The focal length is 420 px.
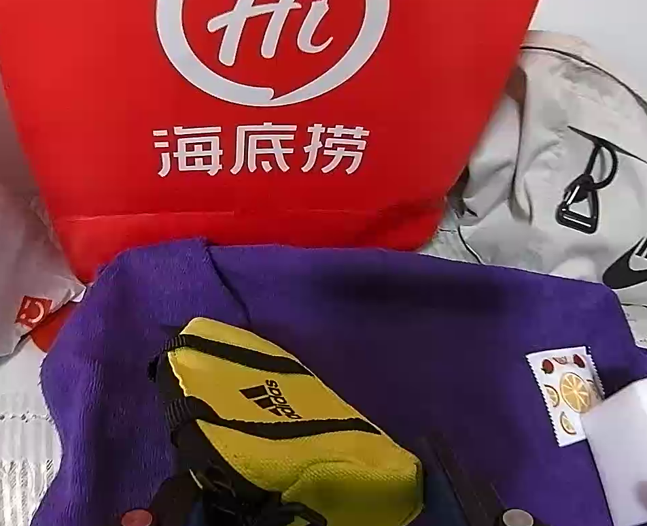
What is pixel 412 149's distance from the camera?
0.654 feet

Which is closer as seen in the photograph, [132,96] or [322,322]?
[132,96]

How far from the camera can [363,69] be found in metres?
0.161

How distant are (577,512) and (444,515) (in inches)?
6.88

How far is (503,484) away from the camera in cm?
18.5

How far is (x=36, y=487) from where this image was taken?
0.144m

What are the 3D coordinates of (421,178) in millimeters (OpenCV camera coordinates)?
(51, -46, 216)

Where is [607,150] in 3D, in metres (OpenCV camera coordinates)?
(0.187, -0.083, 0.225)

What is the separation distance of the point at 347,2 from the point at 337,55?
24 millimetres

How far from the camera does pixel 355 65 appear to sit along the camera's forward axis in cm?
15.8

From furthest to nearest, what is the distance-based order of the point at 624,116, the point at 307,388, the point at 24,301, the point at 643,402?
the point at 624,116, the point at 24,301, the point at 643,402, the point at 307,388

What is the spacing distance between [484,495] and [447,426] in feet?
0.438

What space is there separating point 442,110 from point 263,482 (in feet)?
0.569

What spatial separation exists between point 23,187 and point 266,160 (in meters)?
0.139

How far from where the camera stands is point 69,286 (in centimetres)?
21.7

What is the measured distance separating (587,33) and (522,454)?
0.377 meters

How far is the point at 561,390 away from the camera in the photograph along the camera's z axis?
229 mm

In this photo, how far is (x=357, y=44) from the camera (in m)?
0.151

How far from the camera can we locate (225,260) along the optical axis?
0.210 m

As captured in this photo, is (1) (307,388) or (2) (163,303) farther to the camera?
(2) (163,303)

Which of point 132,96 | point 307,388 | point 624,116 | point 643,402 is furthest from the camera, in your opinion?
point 624,116

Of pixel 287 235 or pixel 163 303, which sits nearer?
pixel 163 303

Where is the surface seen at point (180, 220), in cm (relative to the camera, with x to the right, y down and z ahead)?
(-7.3, -2.4, 20.6)
